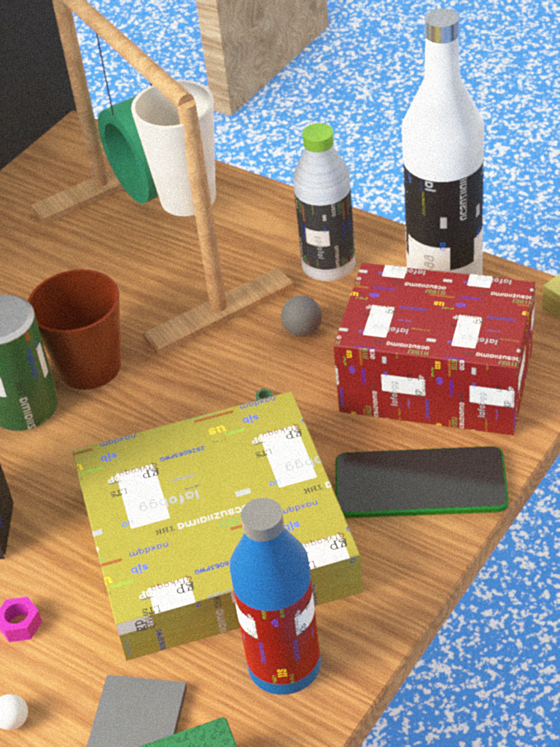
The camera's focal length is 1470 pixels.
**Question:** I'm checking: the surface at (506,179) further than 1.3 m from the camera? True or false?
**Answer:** True.

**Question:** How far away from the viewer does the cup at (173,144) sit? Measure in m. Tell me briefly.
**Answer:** Estimated at 1.33 m.

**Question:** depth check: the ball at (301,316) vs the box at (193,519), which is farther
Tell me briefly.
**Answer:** It would be the ball.

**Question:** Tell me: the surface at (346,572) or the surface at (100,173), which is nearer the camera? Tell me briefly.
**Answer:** The surface at (346,572) is in front.

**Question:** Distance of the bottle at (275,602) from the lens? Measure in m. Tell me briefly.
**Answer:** About 1.08 m.

